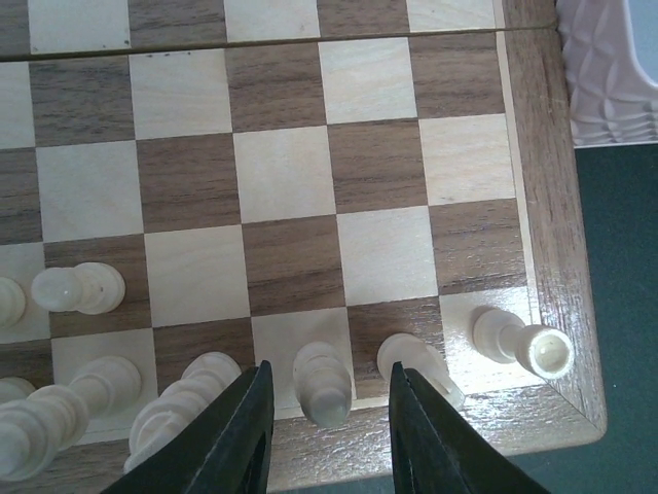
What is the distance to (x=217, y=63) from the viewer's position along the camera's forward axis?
0.13 metres

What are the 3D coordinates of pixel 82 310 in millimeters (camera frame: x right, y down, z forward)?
(-70, 17, 112)

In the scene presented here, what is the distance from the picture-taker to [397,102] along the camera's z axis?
132mm

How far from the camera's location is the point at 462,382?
0.425 feet

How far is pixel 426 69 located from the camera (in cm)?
13.4

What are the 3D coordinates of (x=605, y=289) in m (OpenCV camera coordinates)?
(0.110, 0.016, 0.160)

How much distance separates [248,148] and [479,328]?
9.3 cm

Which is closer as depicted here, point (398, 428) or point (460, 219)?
point (398, 428)

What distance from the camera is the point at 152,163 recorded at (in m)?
0.13

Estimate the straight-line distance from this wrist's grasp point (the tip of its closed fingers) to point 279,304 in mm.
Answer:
39

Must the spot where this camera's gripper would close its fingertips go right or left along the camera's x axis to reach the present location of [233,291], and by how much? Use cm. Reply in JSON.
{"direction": "left", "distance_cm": 3.1}

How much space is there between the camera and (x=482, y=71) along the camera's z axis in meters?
0.14

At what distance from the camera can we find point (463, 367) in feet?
0.43

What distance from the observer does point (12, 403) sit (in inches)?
3.19

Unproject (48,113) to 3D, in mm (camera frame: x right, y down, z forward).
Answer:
(-88, -42, 124)

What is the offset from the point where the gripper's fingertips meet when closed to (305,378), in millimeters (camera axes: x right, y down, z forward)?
(-7, -3, 0)

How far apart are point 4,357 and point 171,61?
10.4 centimetres

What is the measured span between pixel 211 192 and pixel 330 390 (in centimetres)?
7.2

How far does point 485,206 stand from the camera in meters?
0.13

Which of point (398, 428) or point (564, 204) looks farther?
point (564, 204)

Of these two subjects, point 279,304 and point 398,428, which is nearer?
point 398,428

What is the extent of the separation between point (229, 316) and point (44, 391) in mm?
50

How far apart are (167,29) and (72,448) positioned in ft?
0.44

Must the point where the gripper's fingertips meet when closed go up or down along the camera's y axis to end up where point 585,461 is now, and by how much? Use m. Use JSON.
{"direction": "down", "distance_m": 0.049}

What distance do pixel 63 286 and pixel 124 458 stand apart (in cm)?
5.9
